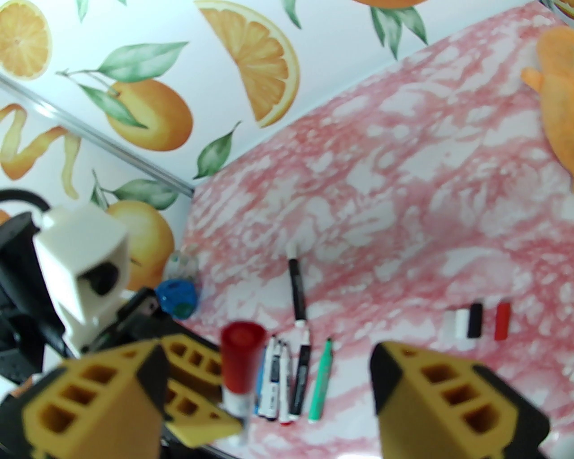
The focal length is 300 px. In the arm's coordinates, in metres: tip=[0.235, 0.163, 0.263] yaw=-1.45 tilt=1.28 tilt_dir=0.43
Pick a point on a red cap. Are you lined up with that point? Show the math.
Red cap: at (244, 340)
Where the gripper would land, going straight down: (449, 371)
Error right in the image ≈ -0.011 m
Error up in the image ≈ 0.009 m
Image right, in the arm's axes = (cos(yaw), sin(yaw)) = (cos(-1.45), sin(-1.45)) = (0.121, -0.993)
Image up, in the arm's axes = (-sin(yaw), cos(yaw)) = (0.993, 0.121)
Move = error right · image right + error up · image up = -0.011 · (0.121, -0.993) + 0.009 · (0.993, 0.121) = (0.008, 0.012) m
Goal = tip + move = (0.235, 0.163) + (0.008, 0.012) = (0.243, 0.175) m
Length of the move = √(0.008² + 0.012²) = 0.014 m
Lined up (within 0.02 m)? 0.014 < 0.02, so yes
